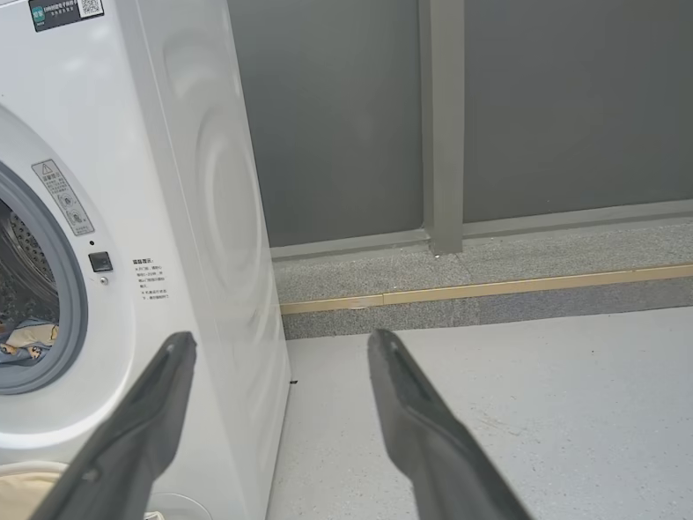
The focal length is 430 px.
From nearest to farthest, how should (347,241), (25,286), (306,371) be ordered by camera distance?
(25,286) → (306,371) → (347,241)

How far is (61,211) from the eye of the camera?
41.8cm

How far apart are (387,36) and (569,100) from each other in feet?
1.701

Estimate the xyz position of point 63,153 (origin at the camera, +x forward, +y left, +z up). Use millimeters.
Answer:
(381, 269, 102)

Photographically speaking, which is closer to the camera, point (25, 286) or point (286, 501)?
point (25, 286)

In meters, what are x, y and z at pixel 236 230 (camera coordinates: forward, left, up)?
(0.628, 0.164, 0.044)

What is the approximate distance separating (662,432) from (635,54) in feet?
3.109

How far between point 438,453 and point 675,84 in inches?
60.03

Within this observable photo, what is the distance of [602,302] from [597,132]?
47.6cm

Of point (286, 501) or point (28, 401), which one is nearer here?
point (28, 401)

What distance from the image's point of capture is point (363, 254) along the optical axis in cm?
131.1

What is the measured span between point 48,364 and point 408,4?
3.711 ft

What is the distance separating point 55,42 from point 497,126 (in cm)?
114.4

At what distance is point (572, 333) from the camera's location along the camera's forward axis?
109.7 cm

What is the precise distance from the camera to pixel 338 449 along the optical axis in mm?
790

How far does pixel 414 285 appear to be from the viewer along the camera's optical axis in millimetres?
1160

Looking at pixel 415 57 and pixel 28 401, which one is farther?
pixel 415 57

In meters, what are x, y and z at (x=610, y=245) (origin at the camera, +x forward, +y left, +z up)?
(1.257, -0.694, 0.036)

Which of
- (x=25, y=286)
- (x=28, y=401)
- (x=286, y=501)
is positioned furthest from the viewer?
(x=286, y=501)

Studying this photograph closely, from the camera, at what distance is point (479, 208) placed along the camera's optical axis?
1.353 m

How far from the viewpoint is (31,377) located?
1.633ft

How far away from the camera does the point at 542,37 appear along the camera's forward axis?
1196 mm

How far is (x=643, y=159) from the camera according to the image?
1.325 meters
